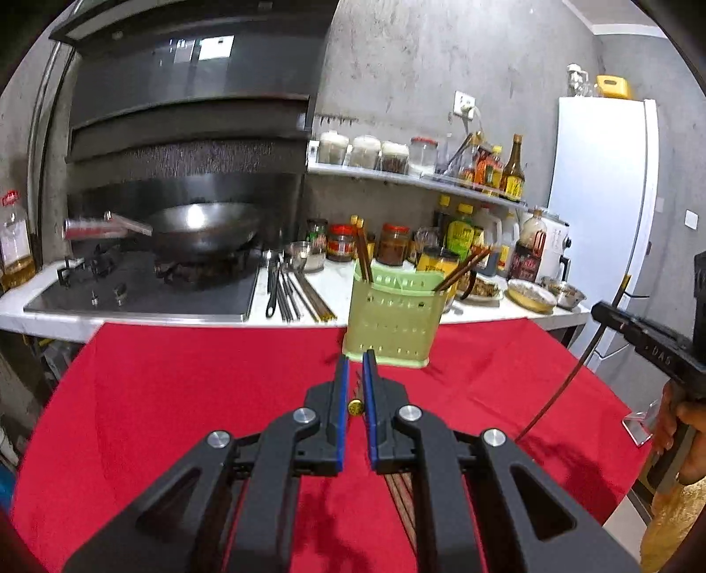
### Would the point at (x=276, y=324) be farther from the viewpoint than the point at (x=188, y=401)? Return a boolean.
True

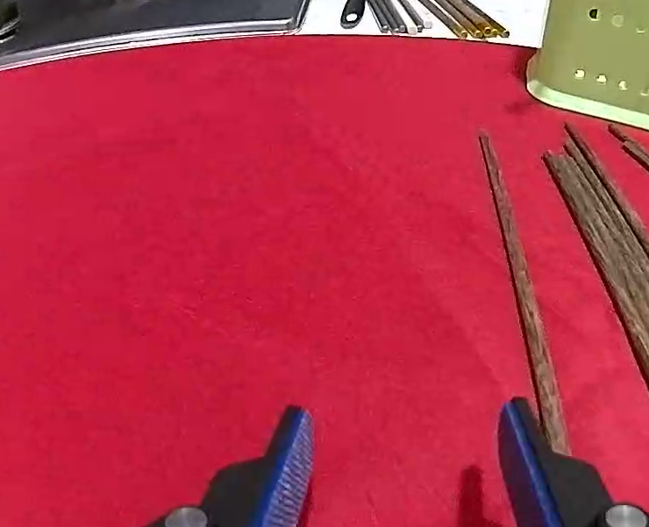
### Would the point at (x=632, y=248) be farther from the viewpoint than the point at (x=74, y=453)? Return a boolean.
True

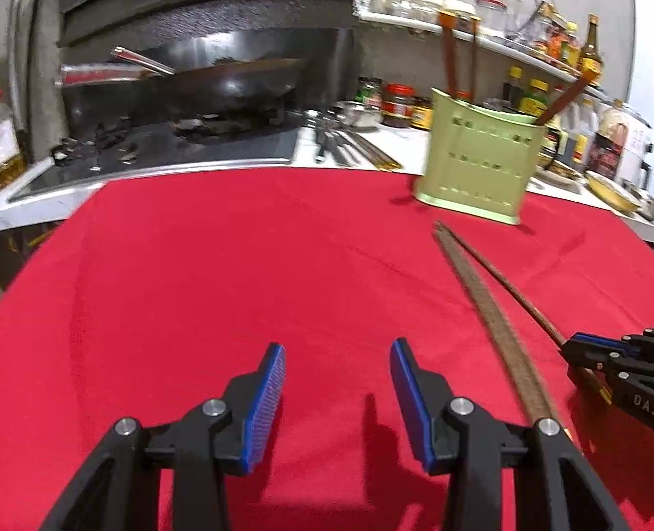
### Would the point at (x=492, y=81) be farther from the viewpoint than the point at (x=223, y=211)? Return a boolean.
True

